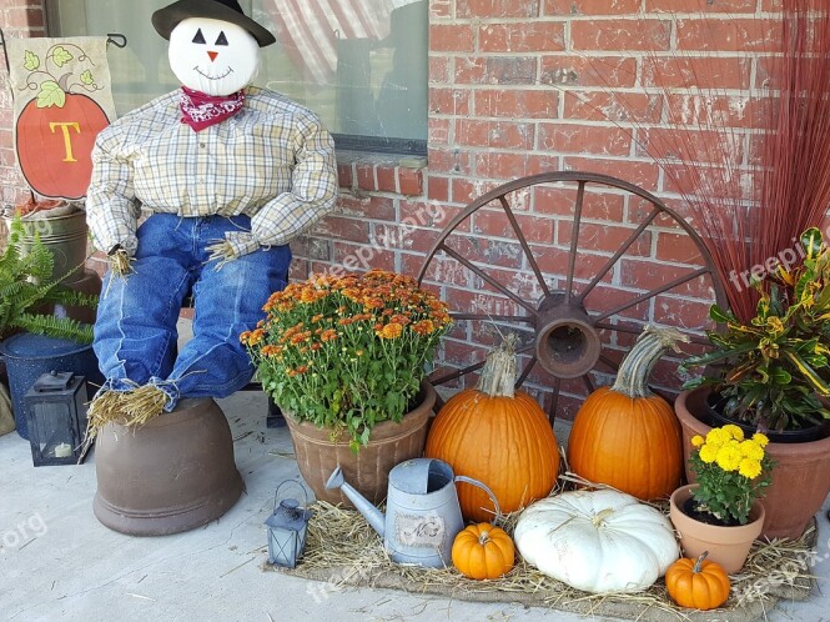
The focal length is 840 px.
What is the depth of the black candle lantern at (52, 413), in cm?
253.7
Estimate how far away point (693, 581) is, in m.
1.828
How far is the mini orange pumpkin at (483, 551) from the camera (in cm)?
195.4
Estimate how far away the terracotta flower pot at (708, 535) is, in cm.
189.6
